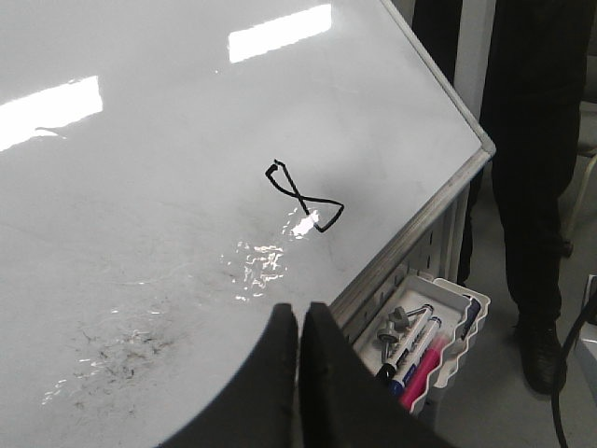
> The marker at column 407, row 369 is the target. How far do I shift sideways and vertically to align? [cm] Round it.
right by 12, then down by 27
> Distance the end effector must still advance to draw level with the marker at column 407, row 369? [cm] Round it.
31
